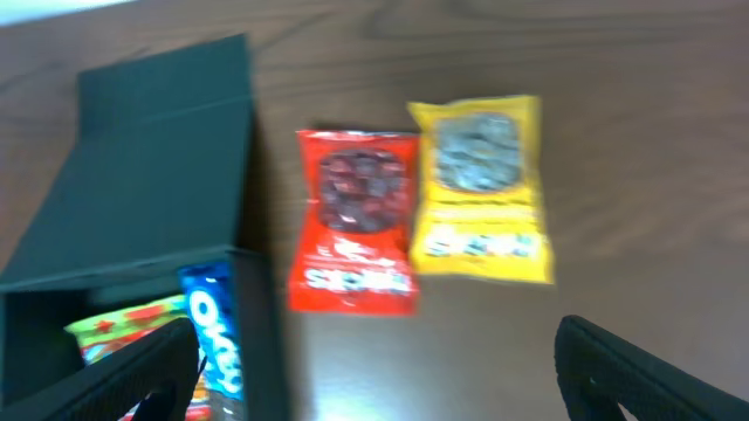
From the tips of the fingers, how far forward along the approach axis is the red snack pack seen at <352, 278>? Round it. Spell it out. Eight inches
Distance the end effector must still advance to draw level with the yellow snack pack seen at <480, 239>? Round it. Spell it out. Eight inches
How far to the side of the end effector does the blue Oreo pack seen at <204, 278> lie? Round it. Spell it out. Six inches left
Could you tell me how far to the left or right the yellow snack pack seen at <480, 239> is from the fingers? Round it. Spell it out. Four inches right
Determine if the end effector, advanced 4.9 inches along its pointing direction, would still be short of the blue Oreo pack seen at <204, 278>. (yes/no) Yes
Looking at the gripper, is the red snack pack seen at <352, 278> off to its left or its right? Left
